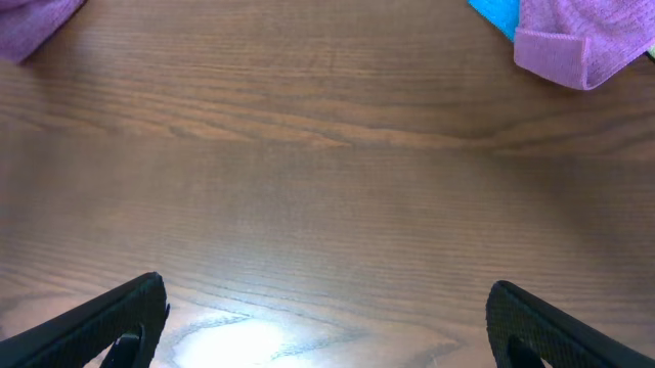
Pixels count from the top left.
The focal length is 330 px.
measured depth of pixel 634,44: 12 in
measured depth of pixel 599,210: 12 in
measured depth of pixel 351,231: 13 in
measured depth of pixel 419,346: 12 in
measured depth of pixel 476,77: 14 in
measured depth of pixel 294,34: 15 in
